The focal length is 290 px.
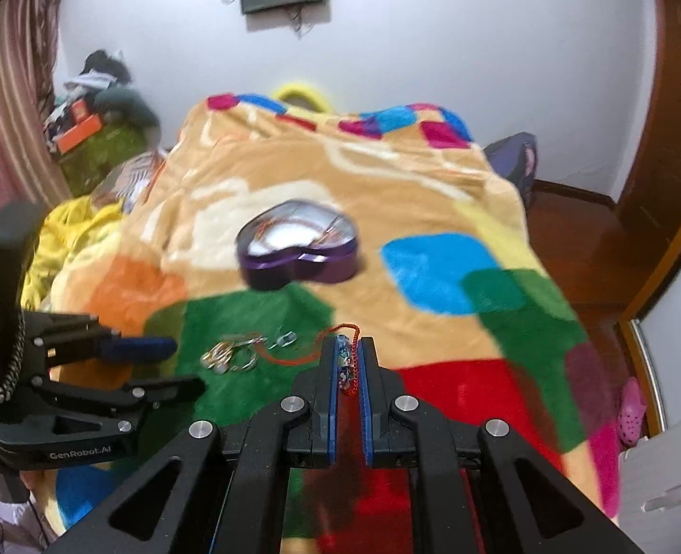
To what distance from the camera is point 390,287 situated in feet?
0.739

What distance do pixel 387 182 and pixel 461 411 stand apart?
0.282 metres

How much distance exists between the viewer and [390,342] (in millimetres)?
181

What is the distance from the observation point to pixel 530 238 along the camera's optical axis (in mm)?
1141

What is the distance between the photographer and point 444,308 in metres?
0.203

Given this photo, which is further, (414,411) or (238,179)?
(238,179)

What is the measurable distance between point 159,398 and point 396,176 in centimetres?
35.1

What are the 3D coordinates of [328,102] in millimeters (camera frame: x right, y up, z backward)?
(-61, 866, -1268)

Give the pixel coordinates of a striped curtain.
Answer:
[6, 103]

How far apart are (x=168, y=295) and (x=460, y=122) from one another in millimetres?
732

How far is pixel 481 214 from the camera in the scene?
11.92 inches

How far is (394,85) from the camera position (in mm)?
1161

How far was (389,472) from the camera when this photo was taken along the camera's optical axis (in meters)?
0.125

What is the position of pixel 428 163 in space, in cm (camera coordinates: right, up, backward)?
(18.1, 23.3, -55.0)

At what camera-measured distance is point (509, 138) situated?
113.0 cm

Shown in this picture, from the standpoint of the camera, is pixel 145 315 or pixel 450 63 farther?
pixel 450 63

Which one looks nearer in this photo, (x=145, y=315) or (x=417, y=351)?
(x=417, y=351)

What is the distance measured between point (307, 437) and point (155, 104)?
6.421 feet
